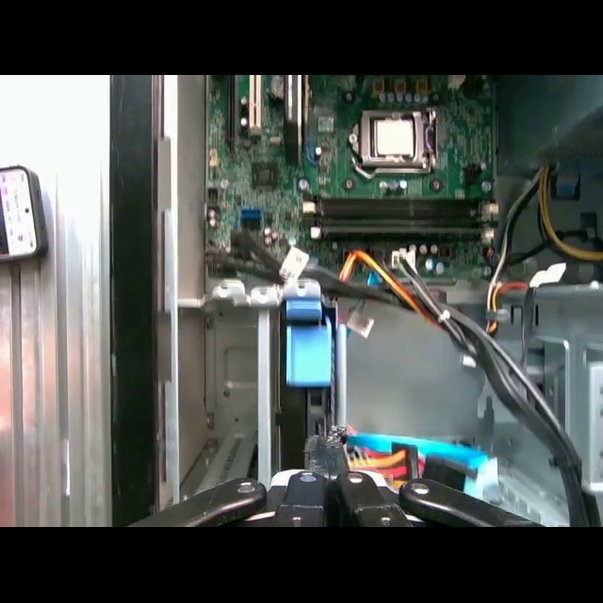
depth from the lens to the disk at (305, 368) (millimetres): 176
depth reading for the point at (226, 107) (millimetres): 315
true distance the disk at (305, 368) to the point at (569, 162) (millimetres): 287
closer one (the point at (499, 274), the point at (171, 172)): point at (171, 172)
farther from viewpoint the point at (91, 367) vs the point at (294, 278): point at (91, 367)
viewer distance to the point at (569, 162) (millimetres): 299
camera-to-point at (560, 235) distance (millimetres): 329
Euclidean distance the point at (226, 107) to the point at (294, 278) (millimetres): 174
